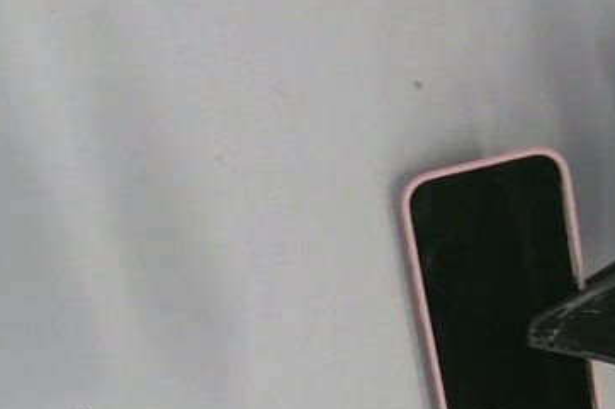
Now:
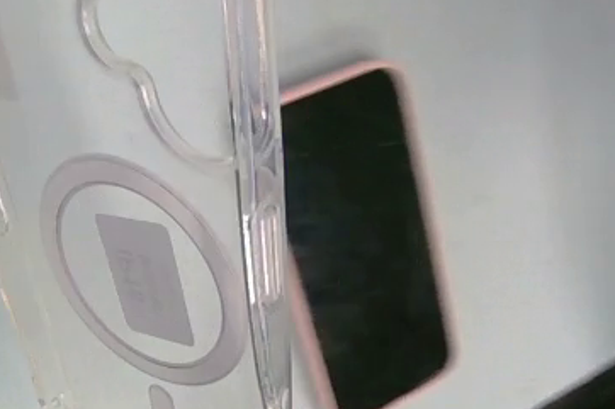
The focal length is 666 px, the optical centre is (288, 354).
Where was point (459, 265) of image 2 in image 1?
hidden
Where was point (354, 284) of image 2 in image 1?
[488, 327]
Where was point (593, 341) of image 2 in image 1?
out of view
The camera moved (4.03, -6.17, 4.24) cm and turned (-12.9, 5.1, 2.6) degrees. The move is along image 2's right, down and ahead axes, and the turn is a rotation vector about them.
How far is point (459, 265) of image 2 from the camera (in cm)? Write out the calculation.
Same point in image 1: hidden, so can't triangulate
Depth by eye: about 32.3 cm
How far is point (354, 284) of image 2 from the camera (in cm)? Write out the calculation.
Same point in image 1: (488, 327)
Lens distortion: small
Without the rotation = (488, 327) rotated by (12.9, -5.1, -2.6) degrees = (426, 167)
Shift in y = 167 - 284 = -117 px
Pixels from centre = 167 - 354 = -187 px
Depth = (focal length * move down - pixels from centre * move ahead) / shift = (666 * (-6.17) - (-187) * 4.24) / (-117) = (-4109.22 - (-792.88)) / (-117) = -3316.34 / (-117) = 28.3 cm
